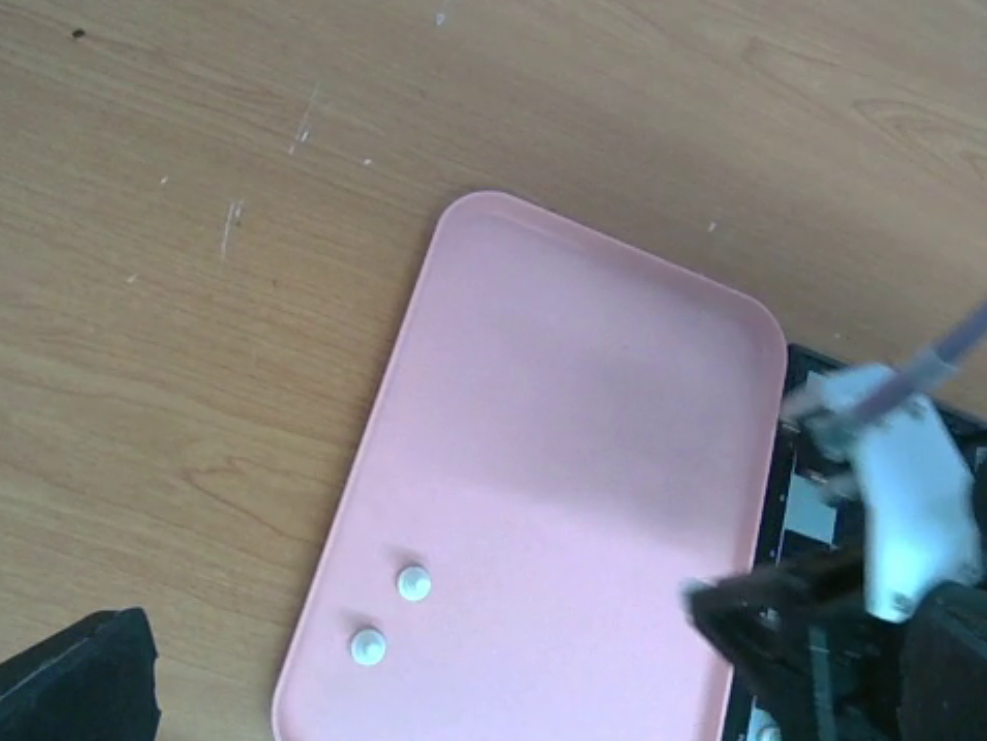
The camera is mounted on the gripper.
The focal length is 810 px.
Query: How far the fingers are from the plain pink rounded-corner tray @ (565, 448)?
1) 13 in
2) 8 in
Result: 1) 13 in
